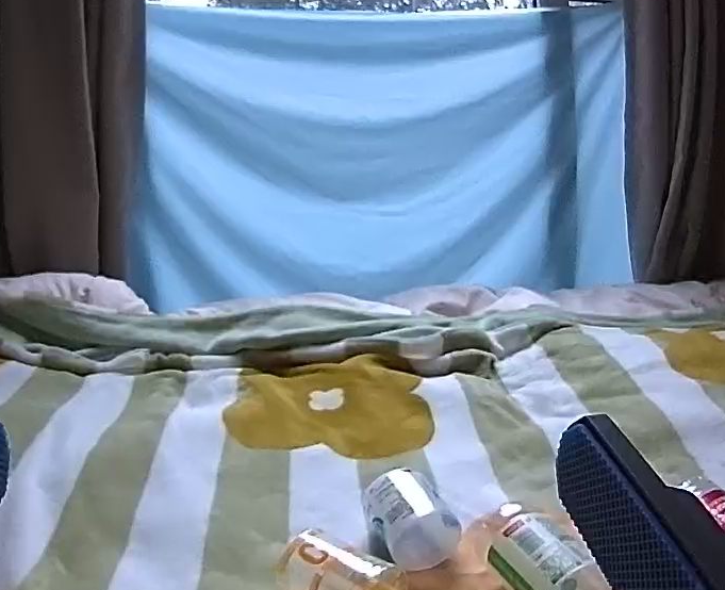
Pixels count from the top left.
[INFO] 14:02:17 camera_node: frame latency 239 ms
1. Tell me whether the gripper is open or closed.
The gripper is open.
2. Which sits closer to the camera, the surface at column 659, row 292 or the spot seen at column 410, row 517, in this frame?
spot seen at column 410, row 517
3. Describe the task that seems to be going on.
The gripper seems to be picking up or sorting containers that are lying on a bed.
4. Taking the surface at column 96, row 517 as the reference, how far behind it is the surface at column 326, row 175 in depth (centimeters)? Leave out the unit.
78.6
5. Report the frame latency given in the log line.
The frame latency is 239 ms.
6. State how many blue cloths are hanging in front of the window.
There is one blue cloth hanging there.
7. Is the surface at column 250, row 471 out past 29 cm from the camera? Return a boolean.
true
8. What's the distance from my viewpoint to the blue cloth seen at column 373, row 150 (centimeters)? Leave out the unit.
132.5
